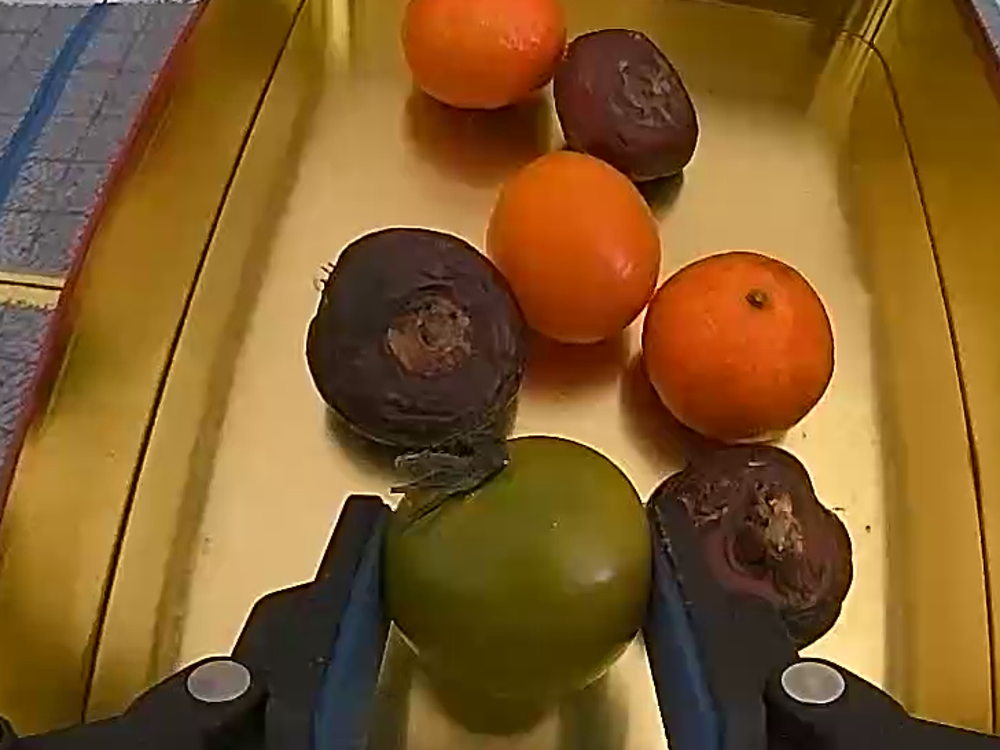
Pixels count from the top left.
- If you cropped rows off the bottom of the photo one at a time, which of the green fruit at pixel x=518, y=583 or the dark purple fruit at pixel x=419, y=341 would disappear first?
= the green fruit
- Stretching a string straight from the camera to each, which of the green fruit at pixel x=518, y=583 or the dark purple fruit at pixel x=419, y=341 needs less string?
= the green fruit
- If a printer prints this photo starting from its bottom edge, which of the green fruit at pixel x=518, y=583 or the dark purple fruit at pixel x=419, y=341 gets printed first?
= the green fruit
